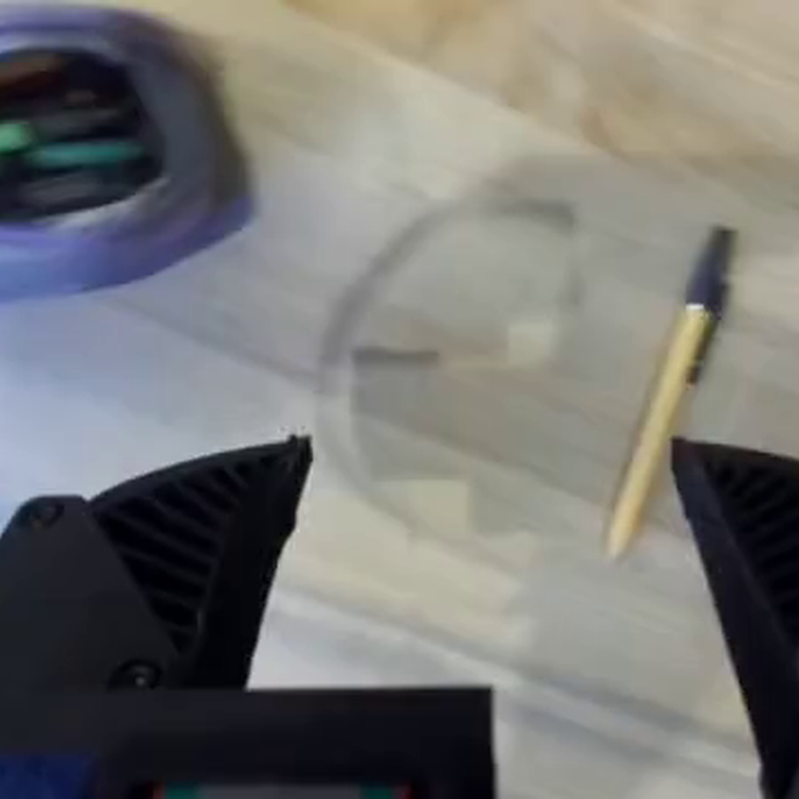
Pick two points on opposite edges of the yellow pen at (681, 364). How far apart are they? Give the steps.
Actual size ≈ 14.8 cm
Endpoints: (616, 556), (728, 229)
Apparent size = sqrt((728 - 616)^2 + (556 - 229)^2) = 346 px
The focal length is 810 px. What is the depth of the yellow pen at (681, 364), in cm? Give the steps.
Distance = focal length * actual size / apparent size = 810 * 14.8 / 346 = 34.6 cm
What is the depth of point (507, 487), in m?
0.355
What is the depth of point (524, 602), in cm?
36.6
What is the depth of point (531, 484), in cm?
35.4
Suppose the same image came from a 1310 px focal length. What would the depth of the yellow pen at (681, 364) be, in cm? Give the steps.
Distance = focal length * actual size / apparent size = 1310 * 14.8 / 346 = 56.0 cm
